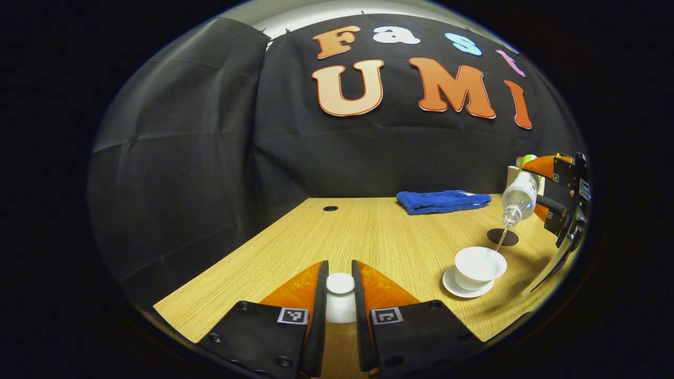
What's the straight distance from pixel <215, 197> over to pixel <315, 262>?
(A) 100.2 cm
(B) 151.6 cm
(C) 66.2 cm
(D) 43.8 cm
(D) 43.8 cm
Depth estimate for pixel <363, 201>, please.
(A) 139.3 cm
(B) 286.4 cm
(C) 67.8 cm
(C) 67.8 cm
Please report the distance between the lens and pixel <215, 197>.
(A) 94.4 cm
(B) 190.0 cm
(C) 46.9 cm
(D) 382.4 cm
(C) 46.9 cm
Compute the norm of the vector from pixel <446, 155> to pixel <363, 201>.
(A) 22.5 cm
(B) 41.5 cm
(B) 41.5 cm
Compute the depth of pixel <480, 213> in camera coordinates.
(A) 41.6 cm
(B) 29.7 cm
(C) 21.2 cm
(A) 41.6 cm
